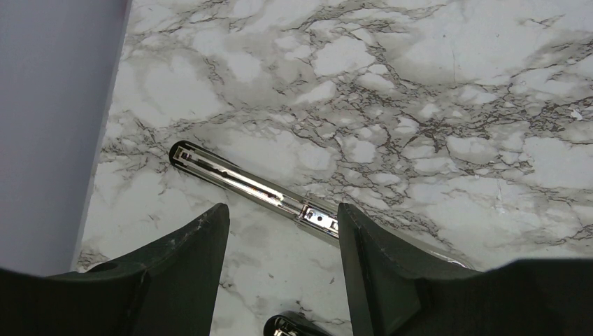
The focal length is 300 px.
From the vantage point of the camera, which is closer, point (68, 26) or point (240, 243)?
point (240, 243)

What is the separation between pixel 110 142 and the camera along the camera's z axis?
1.115ft

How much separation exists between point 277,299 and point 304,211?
0.282ft

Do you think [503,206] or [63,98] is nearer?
[503,206]

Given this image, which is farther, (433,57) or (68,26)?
(68,26)

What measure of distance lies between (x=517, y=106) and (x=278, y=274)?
0.829 feet

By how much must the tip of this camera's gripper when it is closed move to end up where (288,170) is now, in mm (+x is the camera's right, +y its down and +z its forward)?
(-3, -20, 139)

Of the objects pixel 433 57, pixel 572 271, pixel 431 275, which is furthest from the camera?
pixel 433 57

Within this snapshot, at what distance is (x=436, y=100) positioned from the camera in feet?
0.883

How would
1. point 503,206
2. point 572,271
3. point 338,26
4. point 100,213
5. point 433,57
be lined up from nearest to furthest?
point 572,271
point 503,206
point 433,57
point 338,26
point 100,213

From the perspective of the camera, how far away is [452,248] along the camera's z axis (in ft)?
0.806

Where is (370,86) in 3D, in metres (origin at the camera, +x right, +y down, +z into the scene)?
(0.067, -0.080, 0.285)

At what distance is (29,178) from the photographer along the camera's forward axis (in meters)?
0.313

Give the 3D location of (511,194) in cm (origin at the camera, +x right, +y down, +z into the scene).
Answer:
(17.2, 1.8, 24.3)

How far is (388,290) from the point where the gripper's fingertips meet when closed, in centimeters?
8.2

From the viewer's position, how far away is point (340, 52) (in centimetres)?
29.7

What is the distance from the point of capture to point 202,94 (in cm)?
32.4

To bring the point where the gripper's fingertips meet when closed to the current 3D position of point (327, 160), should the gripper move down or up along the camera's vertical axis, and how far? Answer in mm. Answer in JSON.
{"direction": "up", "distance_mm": 29}

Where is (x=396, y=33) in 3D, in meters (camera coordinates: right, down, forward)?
(0.093, -0.133, 0.288)

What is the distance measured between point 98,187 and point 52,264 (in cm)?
10.3

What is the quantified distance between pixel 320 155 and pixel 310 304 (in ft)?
0.434

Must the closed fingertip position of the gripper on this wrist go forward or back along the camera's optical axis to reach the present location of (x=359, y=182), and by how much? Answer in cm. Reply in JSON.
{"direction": "forward", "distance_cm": 12.2}

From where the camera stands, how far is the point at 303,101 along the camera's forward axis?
0.974 ft

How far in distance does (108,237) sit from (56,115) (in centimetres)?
15.0

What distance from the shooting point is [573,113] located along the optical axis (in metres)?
0.243

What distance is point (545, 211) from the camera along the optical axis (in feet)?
0.773

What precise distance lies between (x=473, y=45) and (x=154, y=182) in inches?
13.29
